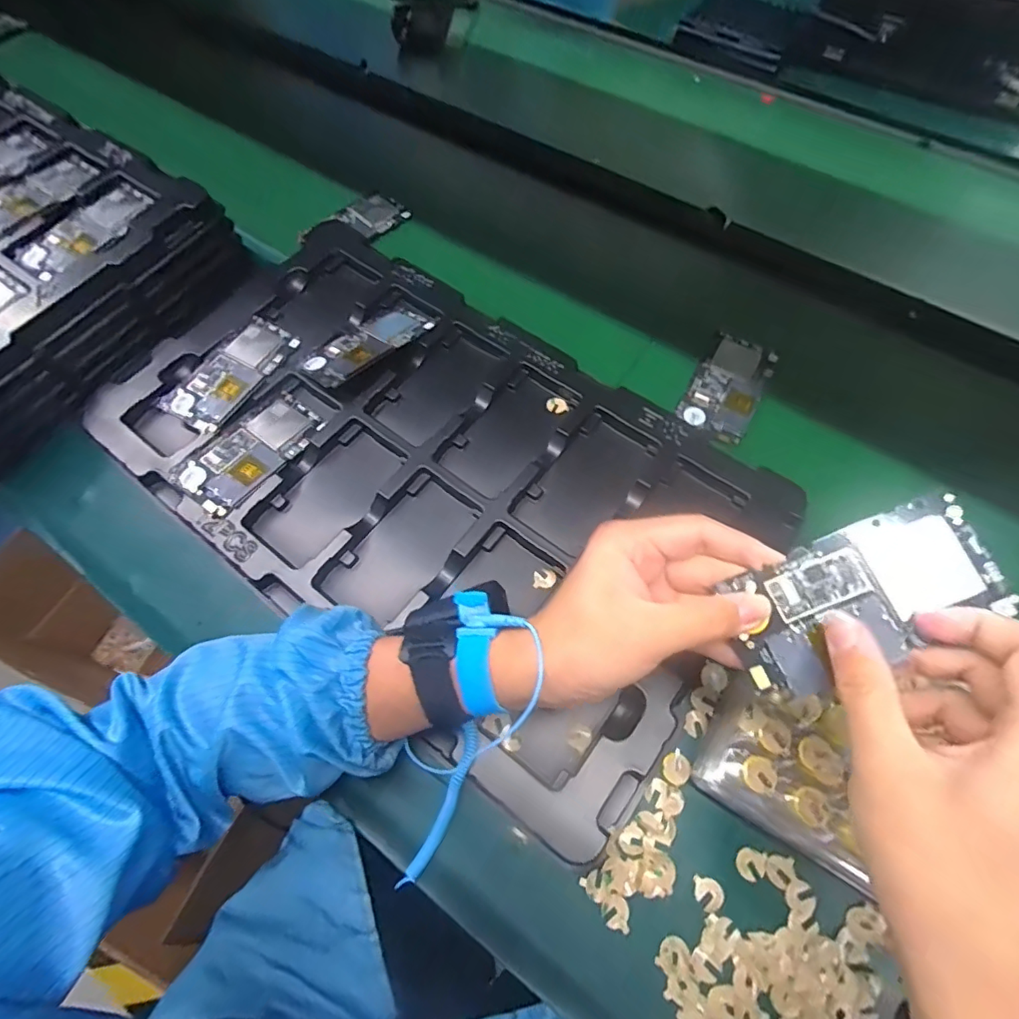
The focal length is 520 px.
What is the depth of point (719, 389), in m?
0.50
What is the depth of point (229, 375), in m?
0.48
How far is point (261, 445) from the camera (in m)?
0.45
